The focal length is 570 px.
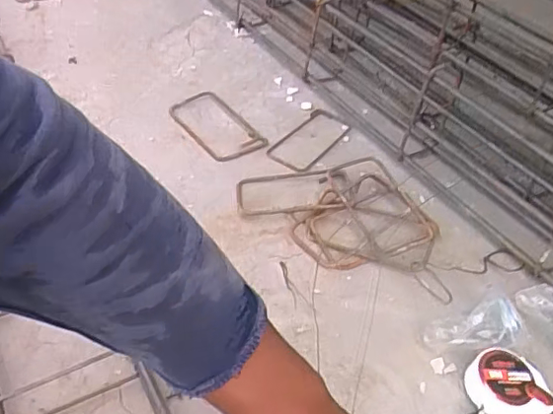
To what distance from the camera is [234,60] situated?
40.35 inches

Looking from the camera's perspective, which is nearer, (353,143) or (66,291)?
(66,291)

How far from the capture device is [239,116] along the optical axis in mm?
903

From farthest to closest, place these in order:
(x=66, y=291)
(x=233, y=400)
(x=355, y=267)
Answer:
1. (x=355, y=267)
2. (x=233, y=400)
3. (x=66, y=291)

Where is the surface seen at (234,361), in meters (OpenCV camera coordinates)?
(-0.024, 0.088, 0.324)

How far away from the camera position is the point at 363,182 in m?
0.765

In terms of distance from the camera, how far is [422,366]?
0.599m

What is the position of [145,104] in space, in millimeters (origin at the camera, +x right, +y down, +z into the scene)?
(-208, -162, 905)

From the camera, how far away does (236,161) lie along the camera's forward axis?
814mm

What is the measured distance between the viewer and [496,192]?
0.806m

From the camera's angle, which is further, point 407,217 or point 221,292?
point 407,217

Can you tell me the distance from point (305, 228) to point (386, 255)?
107 mm

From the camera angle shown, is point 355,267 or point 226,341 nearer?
point 226,341

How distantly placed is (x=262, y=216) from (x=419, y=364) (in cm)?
26.5

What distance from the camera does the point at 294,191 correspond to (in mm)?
774

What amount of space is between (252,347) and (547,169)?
0.629 m

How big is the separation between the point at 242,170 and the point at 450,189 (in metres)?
0.301

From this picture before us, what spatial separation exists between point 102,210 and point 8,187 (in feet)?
0.140

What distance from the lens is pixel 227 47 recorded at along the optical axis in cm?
105.2

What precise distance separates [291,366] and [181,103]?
62.7 centimetres

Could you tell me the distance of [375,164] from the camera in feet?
2.525

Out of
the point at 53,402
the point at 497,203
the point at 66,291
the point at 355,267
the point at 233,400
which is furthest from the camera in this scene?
the point at 497,203

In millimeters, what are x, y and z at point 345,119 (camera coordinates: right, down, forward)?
(109, -139, 906)
